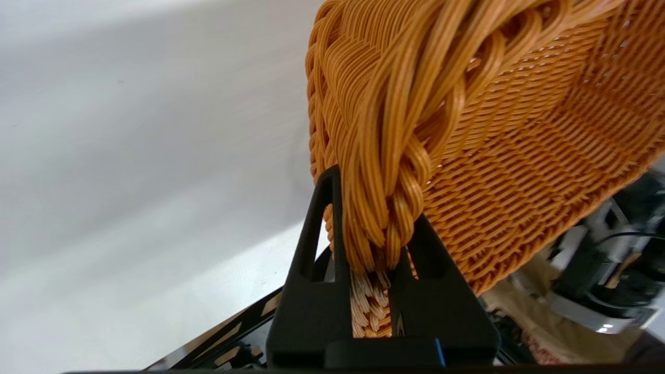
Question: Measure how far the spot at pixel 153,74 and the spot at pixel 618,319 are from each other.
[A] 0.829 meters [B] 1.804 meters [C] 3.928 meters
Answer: A

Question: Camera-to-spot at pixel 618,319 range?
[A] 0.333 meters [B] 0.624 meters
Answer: B

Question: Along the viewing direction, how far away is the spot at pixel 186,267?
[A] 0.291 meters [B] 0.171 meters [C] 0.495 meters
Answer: A

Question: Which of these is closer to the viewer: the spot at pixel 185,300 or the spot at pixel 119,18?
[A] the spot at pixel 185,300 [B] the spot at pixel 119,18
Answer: B

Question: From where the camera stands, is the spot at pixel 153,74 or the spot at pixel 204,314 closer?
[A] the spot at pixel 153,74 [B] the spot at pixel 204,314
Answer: A

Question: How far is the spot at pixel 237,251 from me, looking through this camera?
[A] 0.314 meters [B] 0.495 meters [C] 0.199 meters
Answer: A

